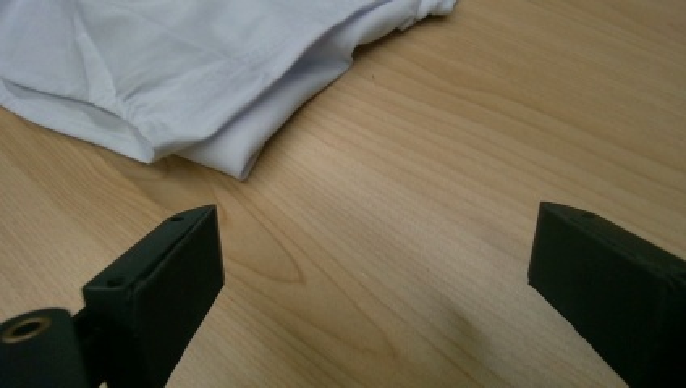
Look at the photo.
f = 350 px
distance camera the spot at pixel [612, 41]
19.0 cm
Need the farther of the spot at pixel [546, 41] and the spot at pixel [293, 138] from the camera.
The spot at pixel [546, 41]
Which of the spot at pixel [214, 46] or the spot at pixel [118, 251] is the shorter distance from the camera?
The spot at pixel [118, 251]
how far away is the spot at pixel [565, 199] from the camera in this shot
14.1 cm
